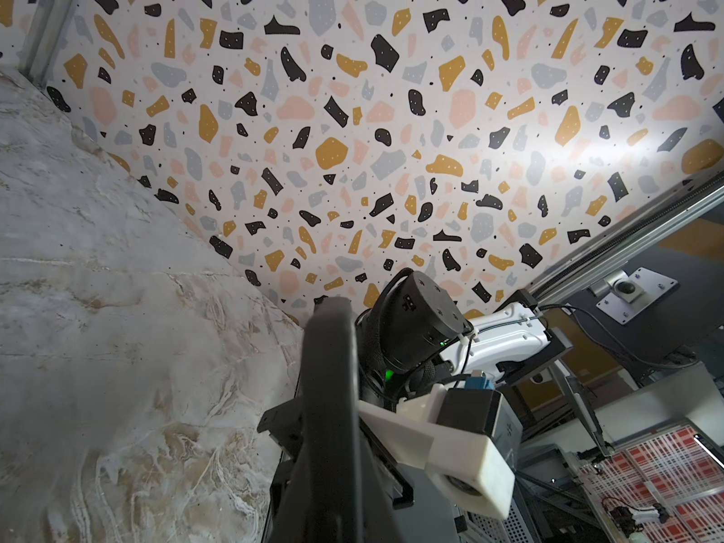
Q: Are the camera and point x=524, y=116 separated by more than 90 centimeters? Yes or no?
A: no
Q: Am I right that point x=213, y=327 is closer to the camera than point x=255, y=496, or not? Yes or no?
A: no
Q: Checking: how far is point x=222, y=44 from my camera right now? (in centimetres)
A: approx. 54.9 centimeters
